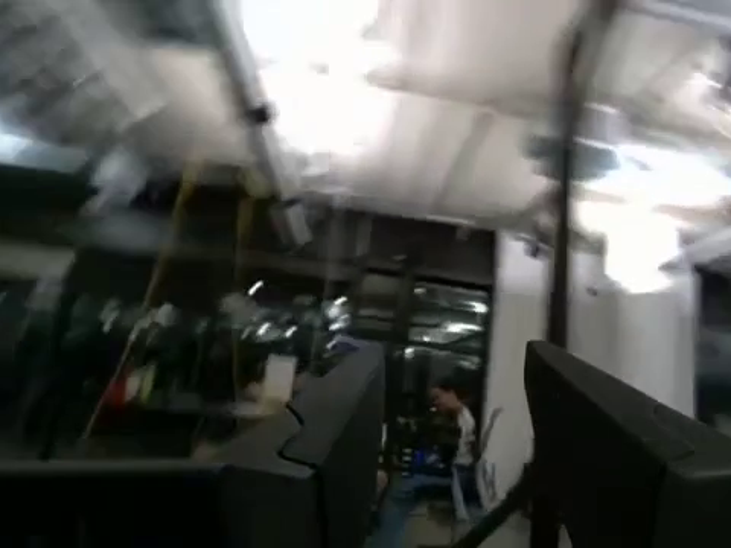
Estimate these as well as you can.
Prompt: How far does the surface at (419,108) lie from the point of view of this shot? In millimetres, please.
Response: 2942 mm from the camera.

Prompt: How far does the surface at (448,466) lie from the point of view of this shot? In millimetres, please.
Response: 3004 mm from the camera.

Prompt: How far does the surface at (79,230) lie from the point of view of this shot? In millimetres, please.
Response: 4232 mm from the camera.

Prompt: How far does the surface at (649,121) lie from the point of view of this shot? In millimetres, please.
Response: 2562 mm from the camera.

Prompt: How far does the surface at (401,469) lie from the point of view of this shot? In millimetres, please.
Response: 3039 mm from the camera.

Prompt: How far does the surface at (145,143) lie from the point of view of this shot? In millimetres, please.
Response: 3665 mm from the camera.

